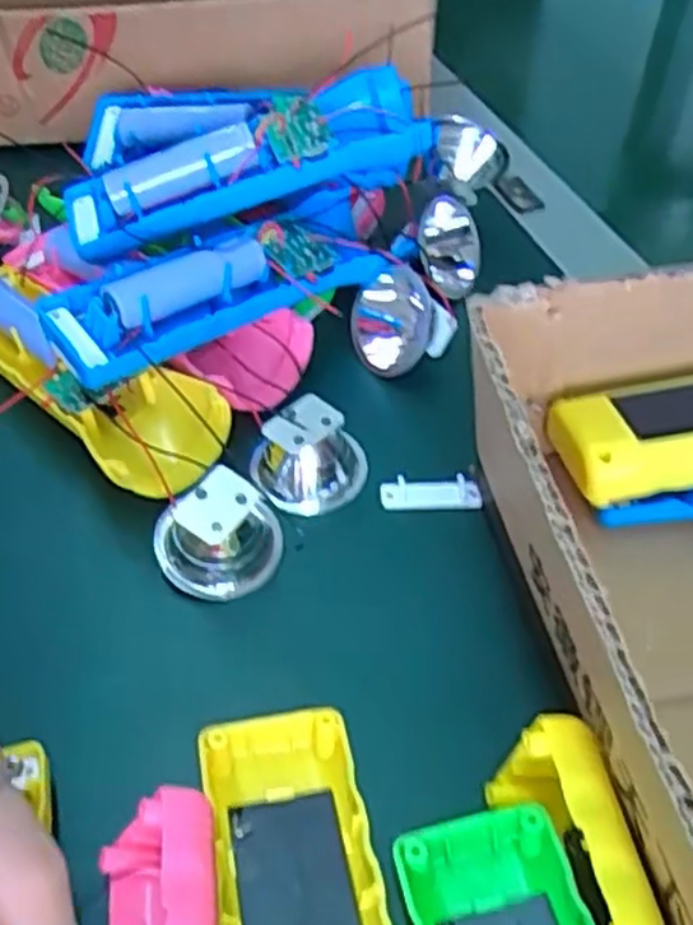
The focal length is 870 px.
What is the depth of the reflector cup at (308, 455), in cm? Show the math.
Endpoints: (278, 410), (341, 507)
Physical size ≈ 4.4 cm
Size in the image = √((341 - 278)² + (507 - 410)²) = 116 px
Distance = focal length · physical size / size in the image = 870 · 4.4 / 116 = 33.0 cm
